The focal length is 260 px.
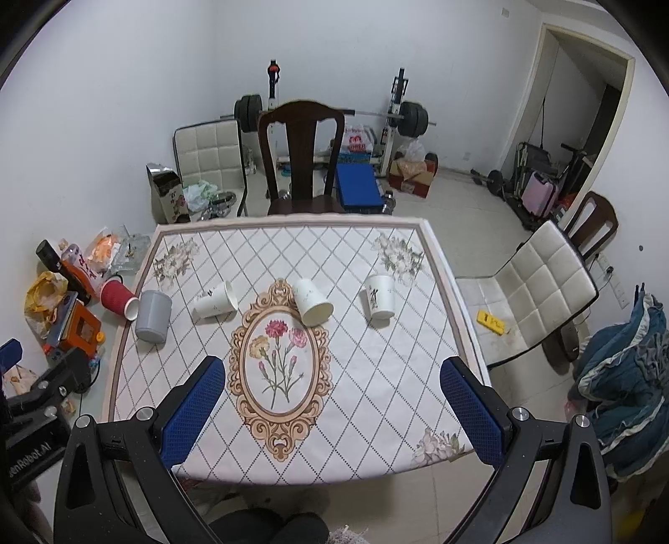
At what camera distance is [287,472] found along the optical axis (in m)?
0.375

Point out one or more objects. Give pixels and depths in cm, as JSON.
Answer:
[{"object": "printed cup", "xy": [379, 296], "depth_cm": 55.3}, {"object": "red cup", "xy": [119, 299], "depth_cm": 47.8}, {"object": "grey cup", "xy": [153, 315], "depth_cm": 46.4}, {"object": "worktop", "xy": [376, 376], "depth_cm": 50.2}]

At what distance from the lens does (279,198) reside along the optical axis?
1358 mm

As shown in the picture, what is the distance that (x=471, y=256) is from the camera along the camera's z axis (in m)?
1.769

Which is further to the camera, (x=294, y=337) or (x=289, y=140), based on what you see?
(x=289, y=140)

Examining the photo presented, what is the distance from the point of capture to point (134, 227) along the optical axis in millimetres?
879

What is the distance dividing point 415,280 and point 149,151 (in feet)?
4.225

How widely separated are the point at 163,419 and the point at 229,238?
0.703m

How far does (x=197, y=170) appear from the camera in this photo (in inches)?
48.85

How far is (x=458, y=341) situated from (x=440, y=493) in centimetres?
92.5

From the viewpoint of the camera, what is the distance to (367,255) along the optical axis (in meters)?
0.695

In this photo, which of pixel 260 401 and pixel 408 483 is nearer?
pixel 260 401

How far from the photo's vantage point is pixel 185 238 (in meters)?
0.695

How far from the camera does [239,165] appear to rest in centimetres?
126.8

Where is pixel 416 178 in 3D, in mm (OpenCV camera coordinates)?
(730, -922, 2022)

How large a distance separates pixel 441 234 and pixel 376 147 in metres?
0.994

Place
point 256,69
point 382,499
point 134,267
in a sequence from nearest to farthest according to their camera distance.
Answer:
point 134,267, point 382,499, point 256,69

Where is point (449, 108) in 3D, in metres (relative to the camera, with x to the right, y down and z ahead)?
(1.135, -1.700, 1.868)
